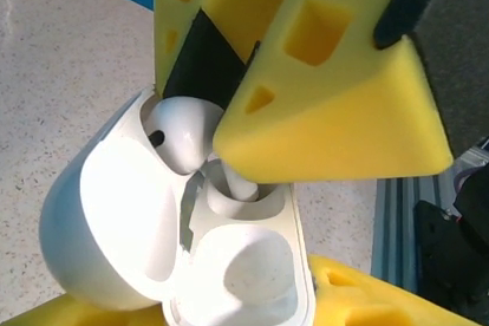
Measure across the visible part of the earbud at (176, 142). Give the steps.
Physical size ≈ 1.4 cm
Edge pixels: (169, 167), (189, 98)
Size in pixels = √((189 - 169)² + (167 - 98)²) = 72 px
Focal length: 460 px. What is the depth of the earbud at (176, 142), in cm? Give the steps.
Distance from the camera = focal length · physical size / size in pixels = 460 · 1.4 / 72 = 8.9 cm
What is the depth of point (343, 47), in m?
0.068
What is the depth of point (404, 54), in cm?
6.1
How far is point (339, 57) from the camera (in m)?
0.068
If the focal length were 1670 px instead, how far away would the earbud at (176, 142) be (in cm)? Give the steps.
Distance from the camera = focal length · physical size / size in pixels = 1670 · 1.4 / 72 = 32.5 cm
